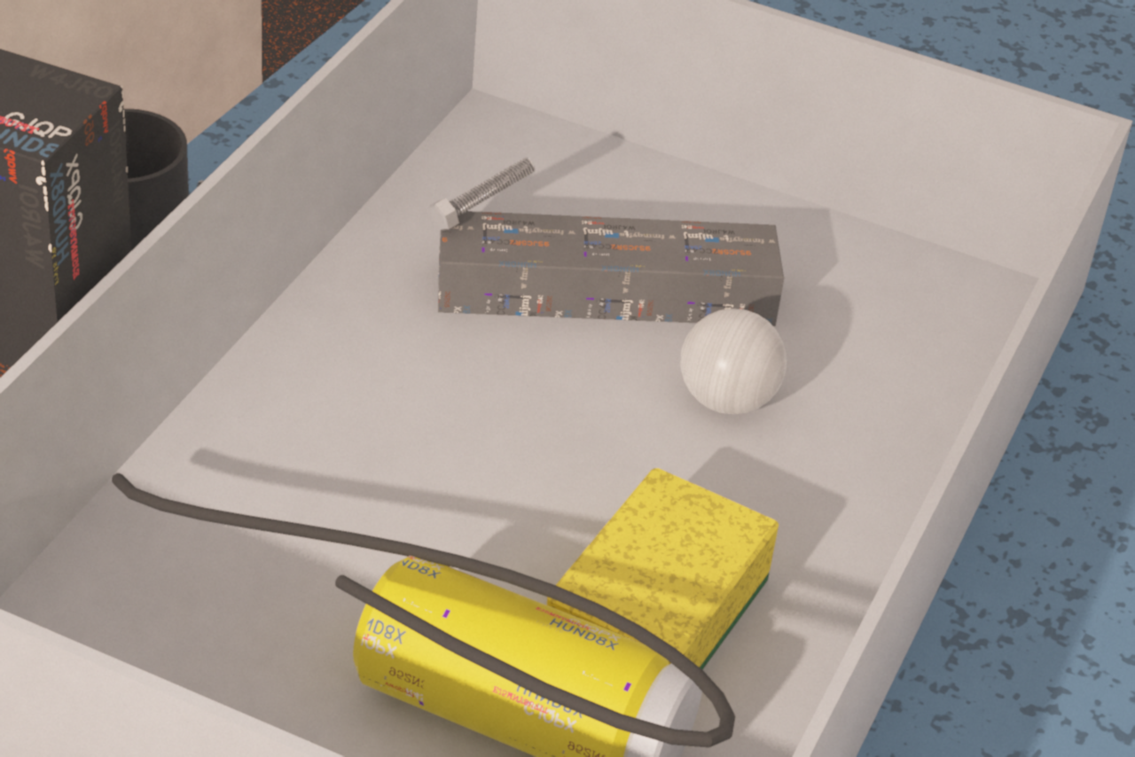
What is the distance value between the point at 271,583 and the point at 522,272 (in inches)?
9.61

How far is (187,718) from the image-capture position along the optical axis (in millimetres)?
922

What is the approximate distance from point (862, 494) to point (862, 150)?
245mm

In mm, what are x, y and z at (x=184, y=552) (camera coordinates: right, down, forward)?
(-186, 85, 1138)

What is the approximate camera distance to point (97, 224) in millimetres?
1108

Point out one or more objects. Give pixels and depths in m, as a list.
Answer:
- jar (527,647): 1.026 m

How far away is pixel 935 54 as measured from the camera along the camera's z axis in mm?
1534

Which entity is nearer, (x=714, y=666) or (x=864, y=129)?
(x=714, y=666)

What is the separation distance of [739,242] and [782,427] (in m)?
0.119

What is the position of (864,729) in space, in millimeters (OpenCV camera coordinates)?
(136, 161, 1071)

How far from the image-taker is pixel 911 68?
1.311 m

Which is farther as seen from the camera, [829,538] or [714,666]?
[829,538]

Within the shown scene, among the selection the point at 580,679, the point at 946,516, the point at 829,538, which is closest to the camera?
the point at 580,679

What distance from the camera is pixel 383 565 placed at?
44.98 inches

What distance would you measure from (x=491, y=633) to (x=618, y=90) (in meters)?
0.478

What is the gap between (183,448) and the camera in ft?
3.915

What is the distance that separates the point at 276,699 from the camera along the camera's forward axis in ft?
3.521

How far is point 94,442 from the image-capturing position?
114.3 cm
